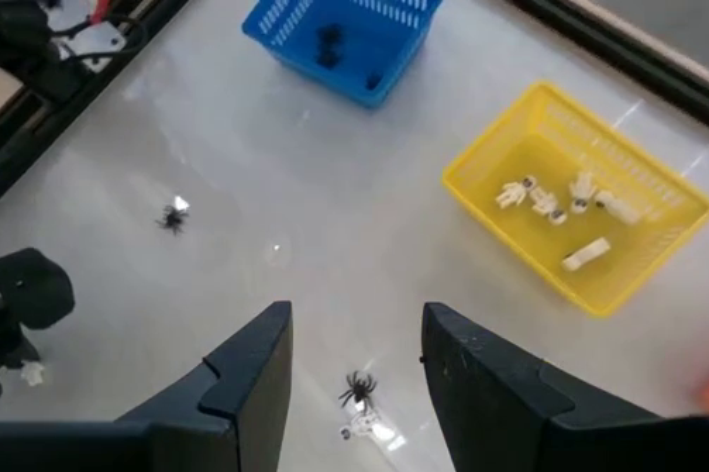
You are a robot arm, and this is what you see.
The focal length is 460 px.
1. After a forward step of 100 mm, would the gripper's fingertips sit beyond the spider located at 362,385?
no
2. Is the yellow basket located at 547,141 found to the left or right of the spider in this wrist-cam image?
right
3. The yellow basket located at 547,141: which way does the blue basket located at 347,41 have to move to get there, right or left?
right
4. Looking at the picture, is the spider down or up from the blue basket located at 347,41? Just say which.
down
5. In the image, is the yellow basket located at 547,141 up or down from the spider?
up
